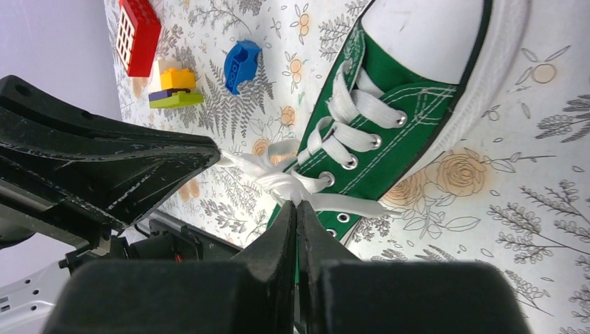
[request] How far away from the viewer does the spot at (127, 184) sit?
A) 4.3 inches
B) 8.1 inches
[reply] B
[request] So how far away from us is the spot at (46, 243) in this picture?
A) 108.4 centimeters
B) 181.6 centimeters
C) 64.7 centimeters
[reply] C
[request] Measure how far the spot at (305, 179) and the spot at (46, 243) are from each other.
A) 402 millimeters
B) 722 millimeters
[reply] B
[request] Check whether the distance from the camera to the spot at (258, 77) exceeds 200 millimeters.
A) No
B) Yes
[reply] B
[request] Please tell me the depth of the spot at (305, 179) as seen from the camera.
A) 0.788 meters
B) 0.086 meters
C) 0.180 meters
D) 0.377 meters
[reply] C
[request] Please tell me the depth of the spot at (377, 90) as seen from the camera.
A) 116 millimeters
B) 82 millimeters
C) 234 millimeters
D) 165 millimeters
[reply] D
